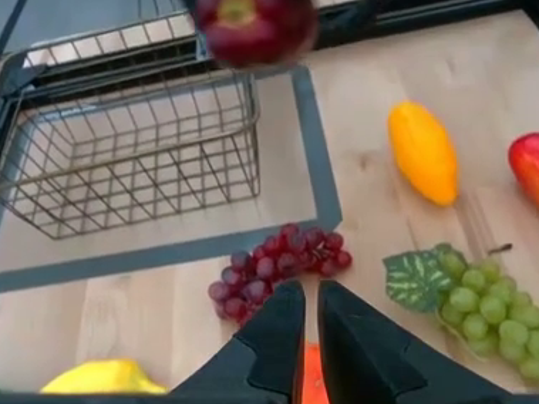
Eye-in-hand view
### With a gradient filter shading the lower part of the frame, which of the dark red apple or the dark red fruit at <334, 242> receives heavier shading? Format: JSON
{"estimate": "the dark red fruit"}

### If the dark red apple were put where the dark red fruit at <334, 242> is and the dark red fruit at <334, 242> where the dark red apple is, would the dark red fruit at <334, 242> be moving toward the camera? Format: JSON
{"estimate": "yes"}

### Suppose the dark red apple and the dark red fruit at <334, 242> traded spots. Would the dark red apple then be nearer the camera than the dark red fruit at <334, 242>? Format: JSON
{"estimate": "no"}

